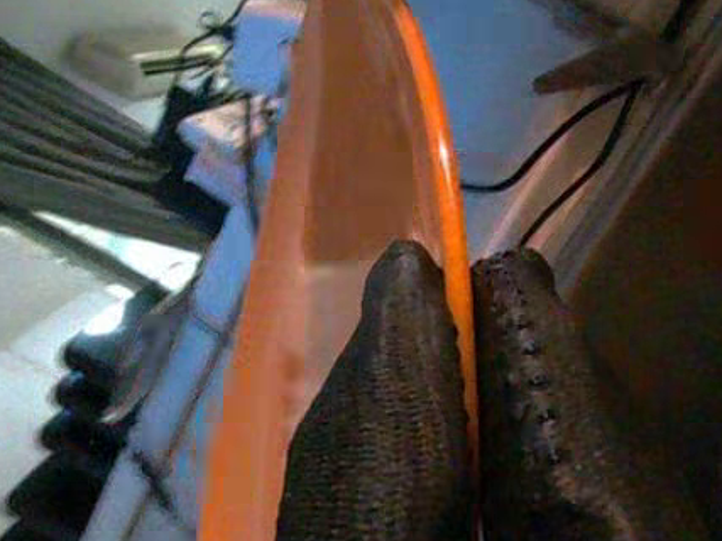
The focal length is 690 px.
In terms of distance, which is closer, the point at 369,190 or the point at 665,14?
the point at 369,190

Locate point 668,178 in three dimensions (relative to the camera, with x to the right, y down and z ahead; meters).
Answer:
(0.196, -0.059, 0.412)

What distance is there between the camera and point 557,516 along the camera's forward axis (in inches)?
2.30

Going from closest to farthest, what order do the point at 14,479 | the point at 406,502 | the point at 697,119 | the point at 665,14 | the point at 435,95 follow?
1. the point at 406,502
2. the point at 435,95
3. the point at 697,119
4. the point at 665,14
5. the point at 14,479

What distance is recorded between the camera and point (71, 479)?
2.875ft

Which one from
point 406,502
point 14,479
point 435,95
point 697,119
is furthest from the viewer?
point 14,479

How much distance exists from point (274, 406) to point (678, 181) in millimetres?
310

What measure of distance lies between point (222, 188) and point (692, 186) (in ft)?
1.33

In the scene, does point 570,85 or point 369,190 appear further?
point 570,85

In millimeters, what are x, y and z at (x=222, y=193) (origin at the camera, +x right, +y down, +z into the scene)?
(-127, -73, 633)

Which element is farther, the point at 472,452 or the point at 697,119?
the point at 697,119

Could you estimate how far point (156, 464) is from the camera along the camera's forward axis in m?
0.69

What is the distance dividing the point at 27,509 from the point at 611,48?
822 millimetres

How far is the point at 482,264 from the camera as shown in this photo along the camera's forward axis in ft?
0.28

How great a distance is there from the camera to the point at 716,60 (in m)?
0.39

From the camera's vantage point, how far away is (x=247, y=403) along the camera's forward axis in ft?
0.80

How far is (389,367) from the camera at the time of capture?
0.226ft

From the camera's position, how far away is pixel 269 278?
25.0 centimetres

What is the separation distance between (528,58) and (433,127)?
43.1cm

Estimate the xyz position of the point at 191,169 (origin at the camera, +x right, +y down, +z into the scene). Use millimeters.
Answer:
(-155, -95, 634)

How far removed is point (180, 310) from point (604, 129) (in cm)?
38.9

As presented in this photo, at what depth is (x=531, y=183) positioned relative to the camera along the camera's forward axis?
522 millimetres

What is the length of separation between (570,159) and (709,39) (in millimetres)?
131
